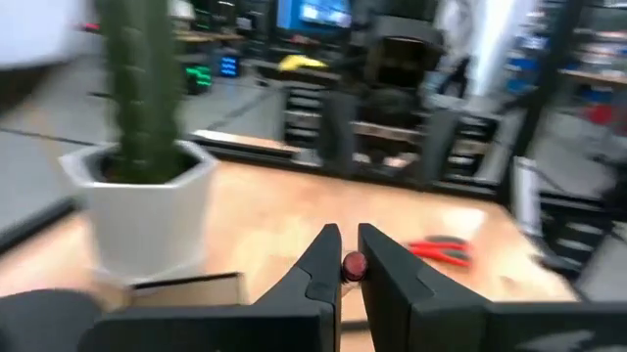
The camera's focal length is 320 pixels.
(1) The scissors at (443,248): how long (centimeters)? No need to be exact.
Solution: 8 cm.
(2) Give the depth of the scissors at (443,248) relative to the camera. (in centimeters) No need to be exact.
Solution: 47 cm.
